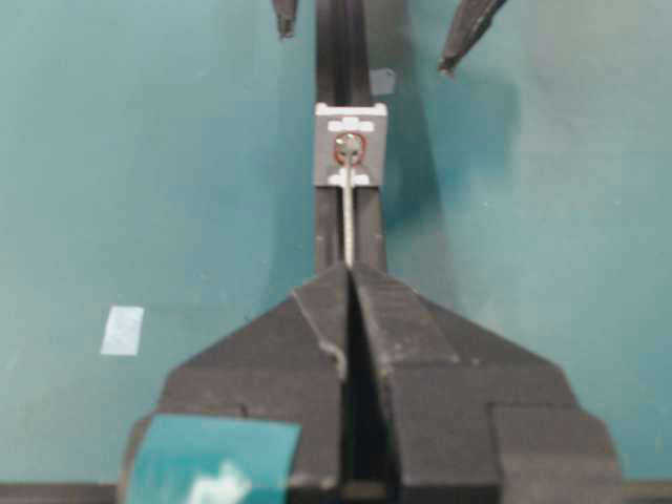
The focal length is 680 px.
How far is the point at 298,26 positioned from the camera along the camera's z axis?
316mm

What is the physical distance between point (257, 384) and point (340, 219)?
11.7cm

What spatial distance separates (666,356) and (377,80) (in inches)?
6.27

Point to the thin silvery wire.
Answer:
(349, 216)

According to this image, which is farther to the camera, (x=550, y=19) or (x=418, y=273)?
(x=550, y=19)

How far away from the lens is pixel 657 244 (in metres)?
0.239

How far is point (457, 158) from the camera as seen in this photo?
264 mm

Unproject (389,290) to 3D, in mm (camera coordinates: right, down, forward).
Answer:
(10, 5, 122)

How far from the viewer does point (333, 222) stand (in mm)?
192

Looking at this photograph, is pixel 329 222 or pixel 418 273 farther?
pixel 418 273

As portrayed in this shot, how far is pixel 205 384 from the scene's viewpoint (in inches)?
3.16

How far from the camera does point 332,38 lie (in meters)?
0.245

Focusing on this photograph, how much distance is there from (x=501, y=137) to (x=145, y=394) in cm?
16.8

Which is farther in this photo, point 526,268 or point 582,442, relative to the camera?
point 526,268

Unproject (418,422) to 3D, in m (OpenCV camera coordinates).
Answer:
(0.010, 0.018, 0.076)

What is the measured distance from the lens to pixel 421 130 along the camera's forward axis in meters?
0.273

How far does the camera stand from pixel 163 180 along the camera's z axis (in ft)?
0.820

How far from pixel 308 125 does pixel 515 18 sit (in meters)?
0.128
